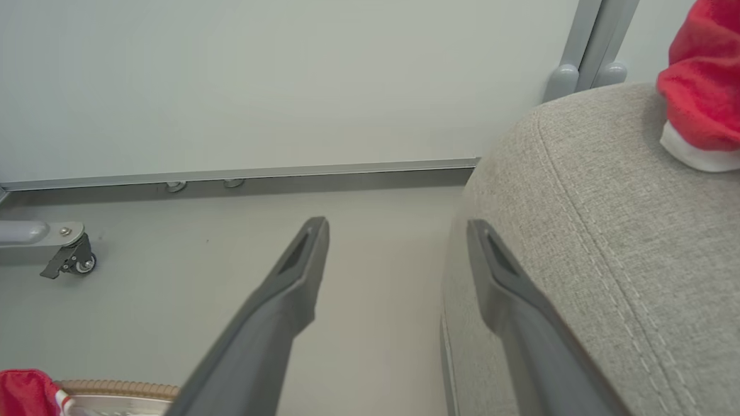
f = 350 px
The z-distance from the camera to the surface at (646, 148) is 170 mm.
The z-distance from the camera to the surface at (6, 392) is 272 mm.
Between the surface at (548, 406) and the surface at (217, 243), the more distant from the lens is the surface at (217, 243).
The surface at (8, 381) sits 273 mm from the camera.
